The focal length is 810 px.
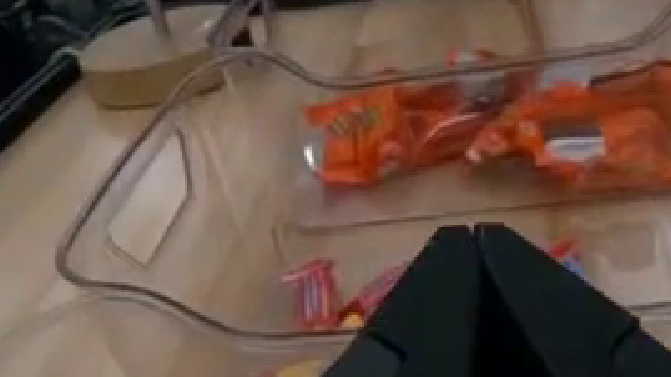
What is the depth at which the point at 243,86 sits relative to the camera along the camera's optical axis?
0.621 m

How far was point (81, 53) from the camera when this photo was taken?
0.664m

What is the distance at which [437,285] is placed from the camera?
3.37 inches

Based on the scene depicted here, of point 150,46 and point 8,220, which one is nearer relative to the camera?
point 8,220

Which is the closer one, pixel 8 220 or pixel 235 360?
pixel 235 360

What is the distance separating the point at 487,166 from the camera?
1.428 ft

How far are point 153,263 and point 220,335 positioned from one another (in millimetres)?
85

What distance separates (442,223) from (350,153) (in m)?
0.077

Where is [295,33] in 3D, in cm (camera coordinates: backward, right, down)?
(-70.0, -3.4, -13.5)

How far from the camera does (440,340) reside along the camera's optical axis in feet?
0.240

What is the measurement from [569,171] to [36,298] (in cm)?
27.8

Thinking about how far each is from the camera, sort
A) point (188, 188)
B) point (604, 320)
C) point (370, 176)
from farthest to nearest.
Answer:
point (188, 188), point (370, 176), point (604, 320)

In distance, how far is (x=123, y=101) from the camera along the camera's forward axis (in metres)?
0.628

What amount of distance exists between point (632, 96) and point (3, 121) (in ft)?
1.510

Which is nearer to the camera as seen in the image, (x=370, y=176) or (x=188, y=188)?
(x=370, y=176)

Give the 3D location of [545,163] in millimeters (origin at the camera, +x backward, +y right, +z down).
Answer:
(-394, 104, -13)

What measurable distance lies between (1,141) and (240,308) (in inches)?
12.76

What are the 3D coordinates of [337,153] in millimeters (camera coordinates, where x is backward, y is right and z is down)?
(-457, 2, -20)

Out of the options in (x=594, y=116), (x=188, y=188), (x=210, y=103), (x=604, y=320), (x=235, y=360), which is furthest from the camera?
(x=210, y=103)

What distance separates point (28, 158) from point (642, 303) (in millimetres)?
438

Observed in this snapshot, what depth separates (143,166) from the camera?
1.719 ft

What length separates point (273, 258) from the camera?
1.356 feet

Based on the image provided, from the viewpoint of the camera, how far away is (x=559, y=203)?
1.293ft
